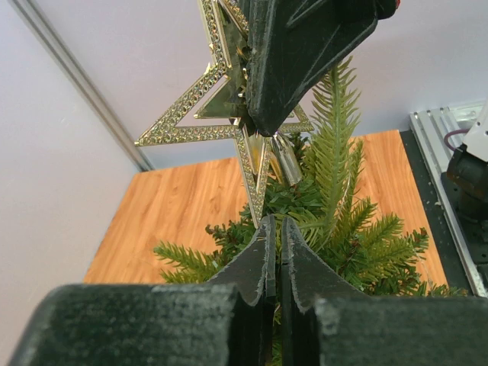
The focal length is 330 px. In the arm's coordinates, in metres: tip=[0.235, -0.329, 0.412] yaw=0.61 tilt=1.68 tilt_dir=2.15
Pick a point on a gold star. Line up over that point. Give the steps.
Gold star: pixel (225, 22)
Spot straight below the gripper: (278, 224)
Gap right in the picture ≈ 0.008 m (measured in the arm's xy plane; from this camera angle, the point appears left of the landing spot)
Gap up in the picture ≈ 0.011 m
Picture right, in the arm's axes = (cos(yaw), sin(yaw)) = (cos(0.61), sin(0.61)) = (0.820, 0.573)
Picture up, in the arm's axes = (-sin(yaw), cos(yaw)) = (-0.573, 0.820)
Move = gap right × picture right + gap up × picture up = 0.008 × (0.820, 0.573) + 0.011 × (-0.573, 0.820) = (0.000, 0.014) m
Target = tip + move = (0.235, -0.329) + (0.000, 0.014) = (0.235, -0.315) m
Length of the move = √(0.000² + 0.014²) = 0.014 m
Already lined up (within 0.02 m)? 0.014 < 0.02, so yes
